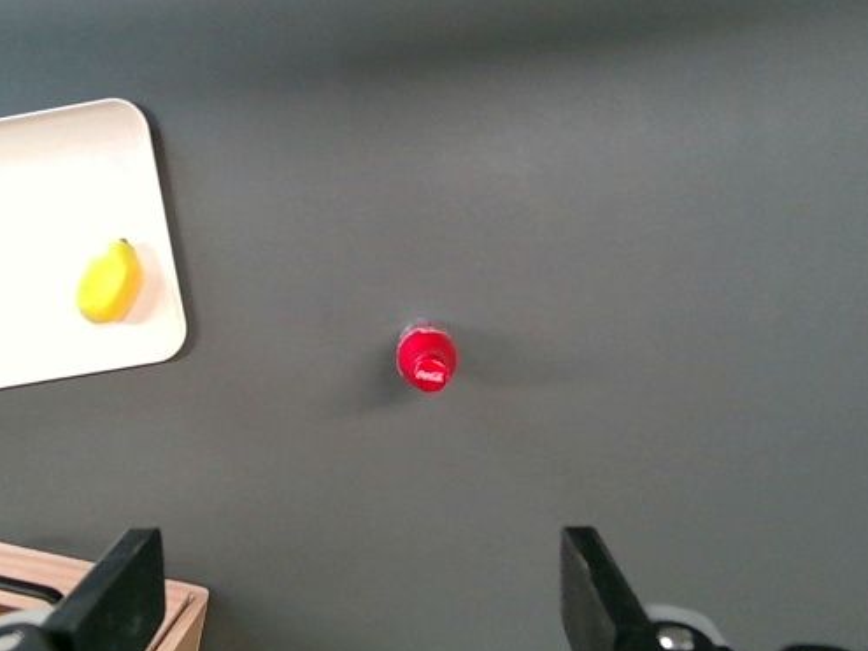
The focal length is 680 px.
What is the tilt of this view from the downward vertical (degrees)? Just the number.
6
